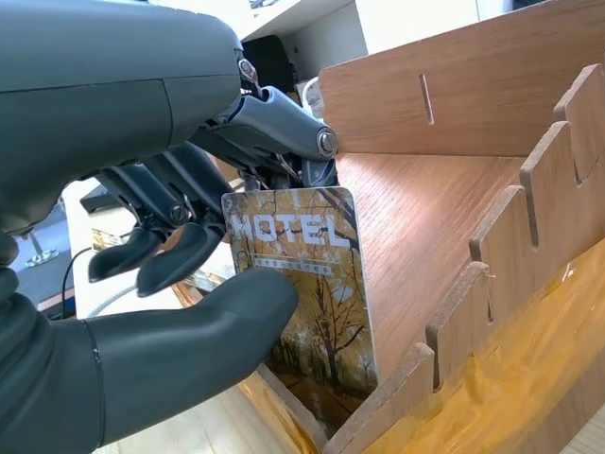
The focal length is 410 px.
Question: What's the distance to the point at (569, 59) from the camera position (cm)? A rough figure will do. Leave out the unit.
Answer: 19

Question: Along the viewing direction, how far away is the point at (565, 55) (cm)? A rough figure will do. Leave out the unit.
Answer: 19

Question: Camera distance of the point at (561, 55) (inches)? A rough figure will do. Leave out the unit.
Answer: 8

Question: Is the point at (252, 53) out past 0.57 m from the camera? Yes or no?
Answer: yes

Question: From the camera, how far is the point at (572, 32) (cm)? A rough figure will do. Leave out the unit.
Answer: 19

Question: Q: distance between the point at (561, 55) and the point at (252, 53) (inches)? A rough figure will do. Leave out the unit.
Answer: 30

